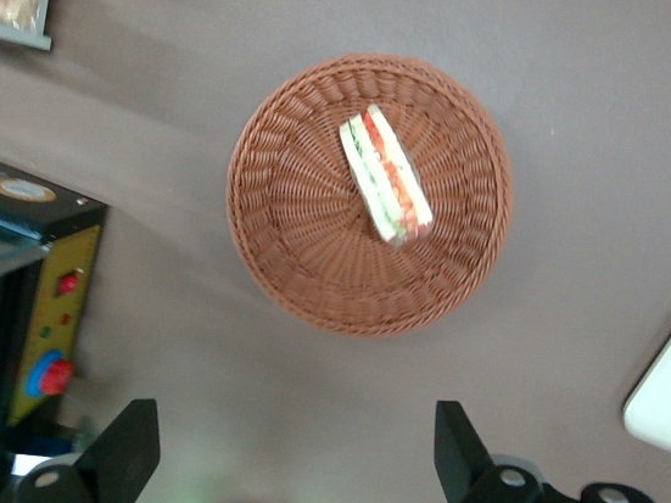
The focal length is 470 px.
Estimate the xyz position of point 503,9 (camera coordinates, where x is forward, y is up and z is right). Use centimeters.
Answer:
(48.0, 24.7, 17.1)

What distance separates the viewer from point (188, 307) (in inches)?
23.33

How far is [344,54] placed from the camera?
50.2 centimetres

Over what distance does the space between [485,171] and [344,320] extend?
220 mm

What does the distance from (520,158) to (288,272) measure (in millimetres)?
287

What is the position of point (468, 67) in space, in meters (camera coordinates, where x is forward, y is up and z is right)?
(0.497, 0.193, 0.139)

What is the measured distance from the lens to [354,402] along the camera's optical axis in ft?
2.005

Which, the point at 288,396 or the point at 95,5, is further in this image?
the point at 288,396

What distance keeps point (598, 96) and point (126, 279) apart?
1.906 ft

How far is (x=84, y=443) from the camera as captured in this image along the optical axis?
646mm

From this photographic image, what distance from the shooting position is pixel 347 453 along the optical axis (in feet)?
2.072

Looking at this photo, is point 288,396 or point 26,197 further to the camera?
point 288,396

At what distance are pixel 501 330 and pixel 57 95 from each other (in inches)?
23.02

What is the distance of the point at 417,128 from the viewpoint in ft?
1.649

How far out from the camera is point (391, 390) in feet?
1.976

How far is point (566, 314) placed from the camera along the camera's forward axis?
1.834 feet

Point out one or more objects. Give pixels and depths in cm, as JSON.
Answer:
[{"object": "sandwich", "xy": [385, 174], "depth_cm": 44.0}, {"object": "wicker basket", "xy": [296, 219], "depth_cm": 54.0}]

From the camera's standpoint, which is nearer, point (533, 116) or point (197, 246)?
point (533, 116)
